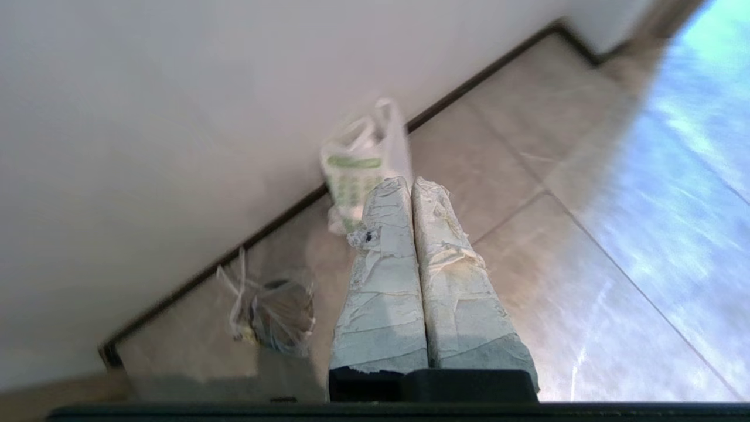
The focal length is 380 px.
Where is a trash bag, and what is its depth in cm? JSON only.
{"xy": [357, 170], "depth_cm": 90.0}
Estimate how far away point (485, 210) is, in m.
1.034
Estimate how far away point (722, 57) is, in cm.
107.6
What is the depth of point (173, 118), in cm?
55.9
